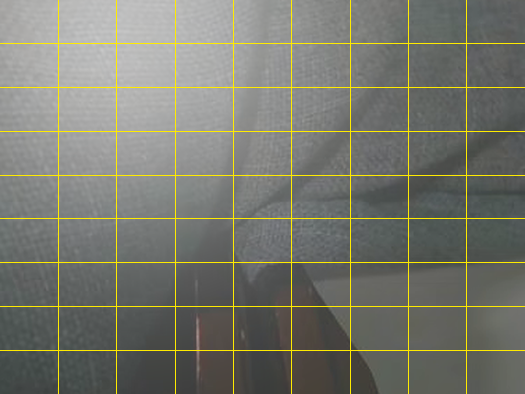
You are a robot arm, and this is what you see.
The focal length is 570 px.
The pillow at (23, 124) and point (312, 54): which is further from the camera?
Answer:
point (312, 54)
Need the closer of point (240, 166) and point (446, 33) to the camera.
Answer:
point (240, 166)
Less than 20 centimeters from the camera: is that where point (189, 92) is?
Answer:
yes
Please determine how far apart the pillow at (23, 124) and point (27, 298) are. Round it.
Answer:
around 2 centimeters
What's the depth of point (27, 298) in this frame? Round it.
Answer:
around 6 centimeters
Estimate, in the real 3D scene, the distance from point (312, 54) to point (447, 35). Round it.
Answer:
around 4 centimeters
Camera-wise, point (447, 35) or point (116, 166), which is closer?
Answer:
point (116, 166)
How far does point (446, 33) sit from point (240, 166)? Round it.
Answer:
around 5 centimeters
